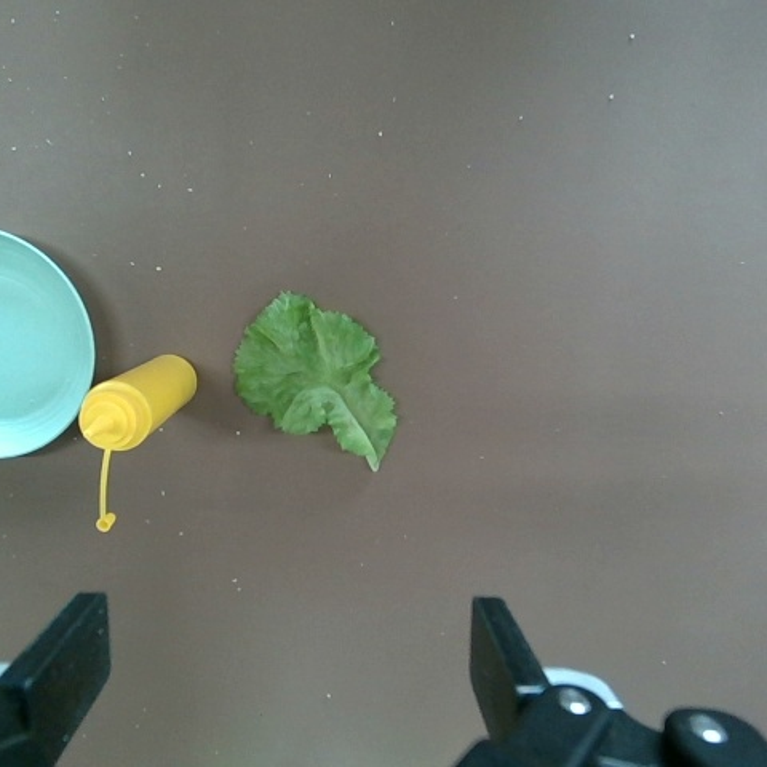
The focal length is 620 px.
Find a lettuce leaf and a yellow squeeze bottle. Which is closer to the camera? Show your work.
Lettuce leaf: at (306, 360), depth ≈ 53.2 cm
Yellow squeeze bottle: at (128, 406), depth ≈ 39.7 cm
Comparison: 39.7 < 53.2
Answer: yellow squeeze bottle
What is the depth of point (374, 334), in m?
0.54
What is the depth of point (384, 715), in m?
0.61
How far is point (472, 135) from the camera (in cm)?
49.9
